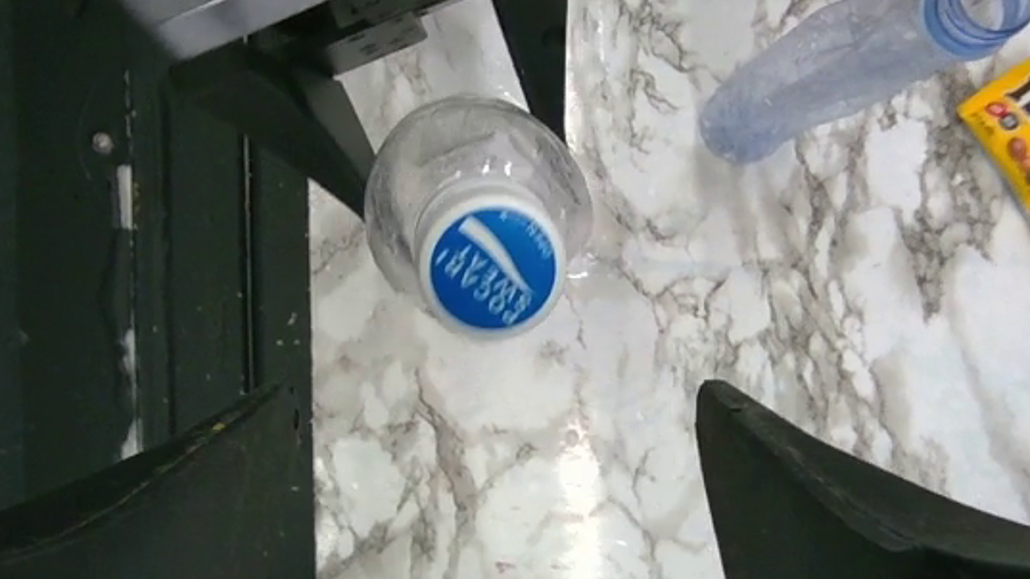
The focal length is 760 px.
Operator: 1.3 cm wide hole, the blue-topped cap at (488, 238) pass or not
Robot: nope
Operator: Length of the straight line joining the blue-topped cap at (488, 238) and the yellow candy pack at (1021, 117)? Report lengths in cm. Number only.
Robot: 44.8
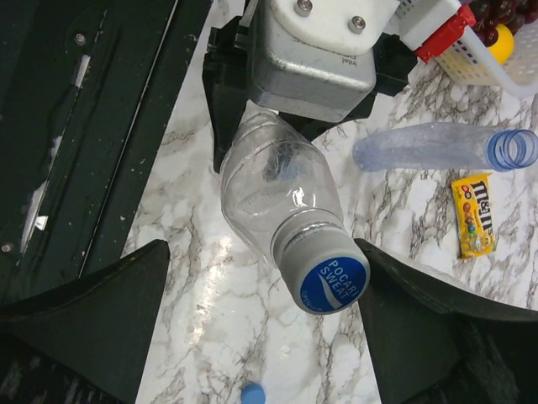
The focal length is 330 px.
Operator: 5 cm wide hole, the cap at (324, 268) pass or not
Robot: yep
